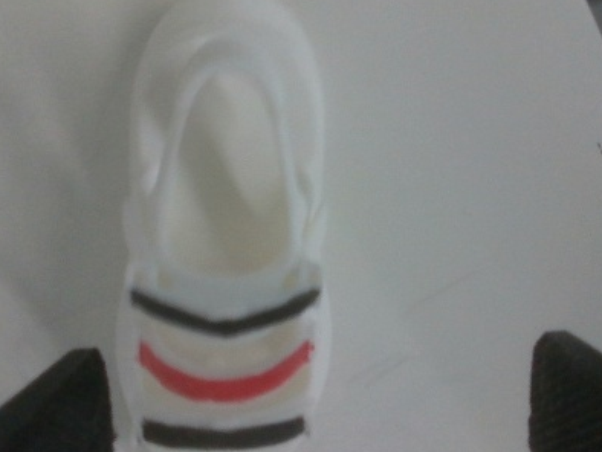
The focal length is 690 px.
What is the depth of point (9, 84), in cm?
18.0
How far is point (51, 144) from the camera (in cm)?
18.4
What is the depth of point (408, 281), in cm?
19.8
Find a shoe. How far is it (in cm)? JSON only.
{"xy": [223, 237], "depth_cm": 18.4}
